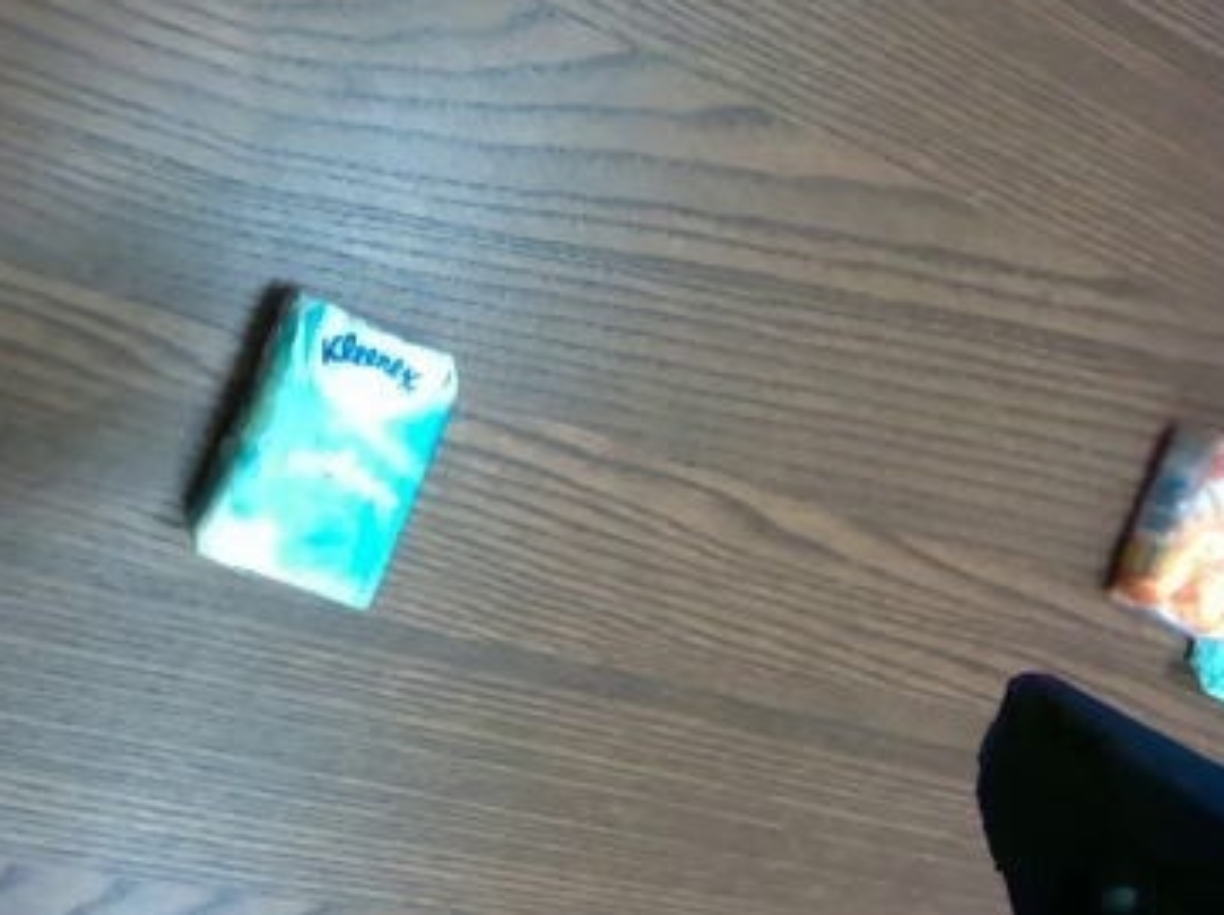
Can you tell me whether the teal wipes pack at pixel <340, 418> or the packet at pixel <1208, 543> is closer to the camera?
The teal wipes pack, I think.
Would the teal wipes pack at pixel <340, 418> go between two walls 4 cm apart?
No
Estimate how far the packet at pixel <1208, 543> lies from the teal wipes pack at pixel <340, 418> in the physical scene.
Roughly 13.6 in in a straight line.
